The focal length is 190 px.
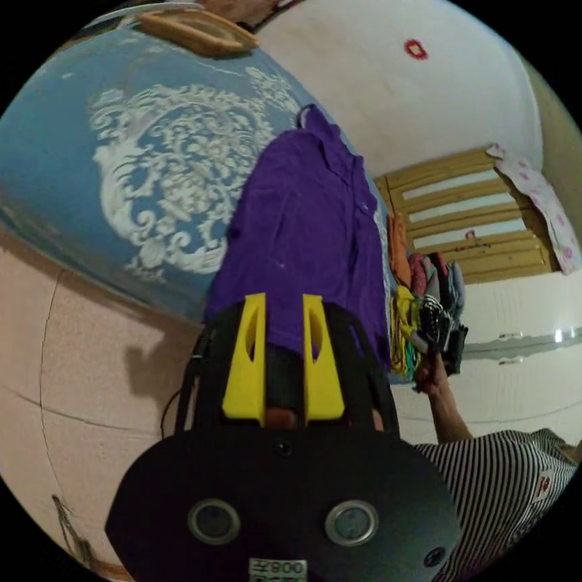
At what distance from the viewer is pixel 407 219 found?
8.270 feet

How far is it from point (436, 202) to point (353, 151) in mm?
2184

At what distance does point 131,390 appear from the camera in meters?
0.647

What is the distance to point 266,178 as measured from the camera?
0.407m

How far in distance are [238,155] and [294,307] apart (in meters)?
0.390

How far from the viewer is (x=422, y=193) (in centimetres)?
242.6

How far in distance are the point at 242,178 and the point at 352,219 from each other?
20.33 inches

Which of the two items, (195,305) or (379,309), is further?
(379,309)

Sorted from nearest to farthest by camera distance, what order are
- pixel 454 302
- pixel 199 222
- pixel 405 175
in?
pixel 199 222, pixel 454 302, pixel 405 175

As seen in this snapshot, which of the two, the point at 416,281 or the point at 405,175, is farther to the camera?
the point at 405,175

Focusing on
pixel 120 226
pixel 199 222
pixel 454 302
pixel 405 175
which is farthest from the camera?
pixel 405 175

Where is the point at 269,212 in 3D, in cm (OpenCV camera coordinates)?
(-4.6, -17.3, 40.6)

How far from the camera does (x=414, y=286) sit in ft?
5.069

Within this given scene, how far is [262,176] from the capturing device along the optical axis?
0.395 m

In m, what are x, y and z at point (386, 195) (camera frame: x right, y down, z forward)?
(1.656, -1.656, 2.883)

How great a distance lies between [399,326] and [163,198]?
1232mm

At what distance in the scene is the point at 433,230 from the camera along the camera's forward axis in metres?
2.189

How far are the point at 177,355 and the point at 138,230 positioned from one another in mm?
850

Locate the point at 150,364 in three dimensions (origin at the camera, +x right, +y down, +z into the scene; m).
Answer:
(-0.694, 0.353, 0.749)

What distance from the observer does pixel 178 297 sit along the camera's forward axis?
0.349 metres

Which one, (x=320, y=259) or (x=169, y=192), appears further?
(x=320, y=259)

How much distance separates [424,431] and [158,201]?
2.761 meters

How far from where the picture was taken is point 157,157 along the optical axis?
0.810 ft
